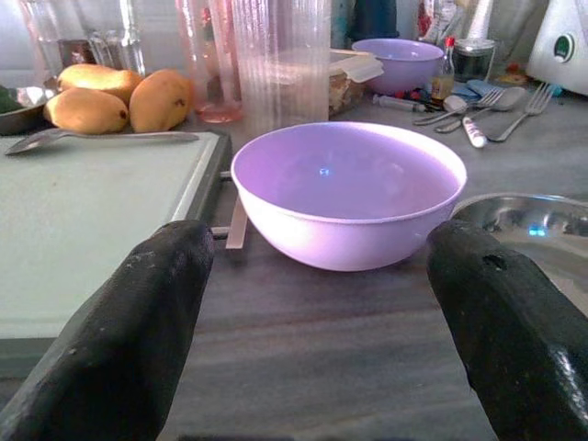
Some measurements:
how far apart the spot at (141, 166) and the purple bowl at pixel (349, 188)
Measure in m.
About 0.183 meters apart.
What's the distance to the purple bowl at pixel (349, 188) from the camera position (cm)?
Somewhere near 26.8 centimeters.
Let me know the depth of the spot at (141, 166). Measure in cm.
Roughly 32.4 centimeters from the viewpoint.
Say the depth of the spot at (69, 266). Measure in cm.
Maybe 21.1 centimeters.
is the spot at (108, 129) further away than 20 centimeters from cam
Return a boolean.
True
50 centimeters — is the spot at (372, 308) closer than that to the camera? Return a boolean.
True
